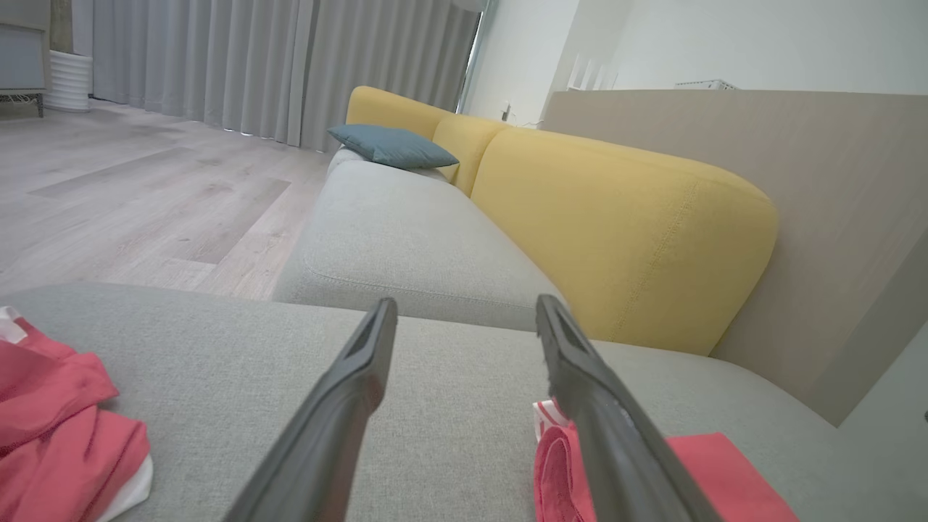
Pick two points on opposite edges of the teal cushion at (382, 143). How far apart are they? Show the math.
True size ≈ 65.1 cm
Endpoints: (328, 130), (457, 162)
Apparent size = √((457 - 328)² + (162 - 130)²) = 133 px
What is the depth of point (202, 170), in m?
1.90
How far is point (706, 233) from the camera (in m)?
0.62
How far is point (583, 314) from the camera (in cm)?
75.8
